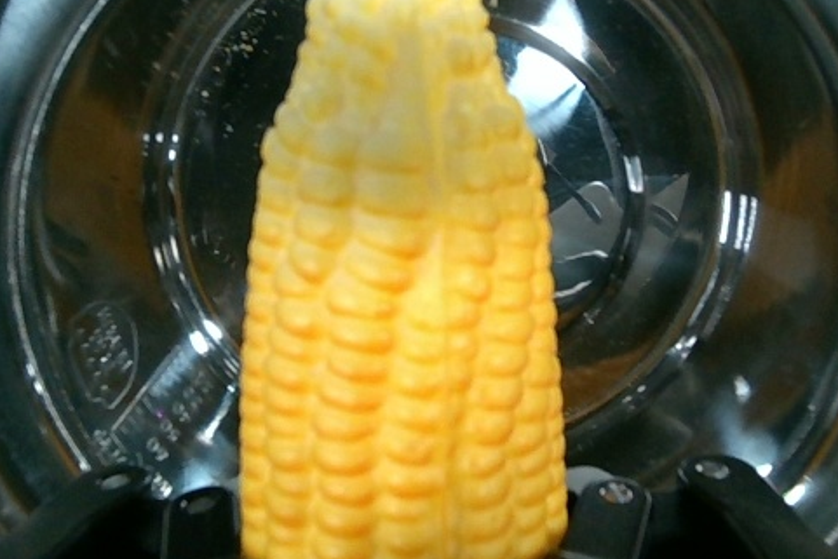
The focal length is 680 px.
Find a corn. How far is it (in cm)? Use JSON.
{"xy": [403, 404], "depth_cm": 8.2}
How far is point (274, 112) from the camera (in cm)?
20.2
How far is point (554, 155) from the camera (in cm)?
24.9
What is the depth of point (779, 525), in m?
0.092
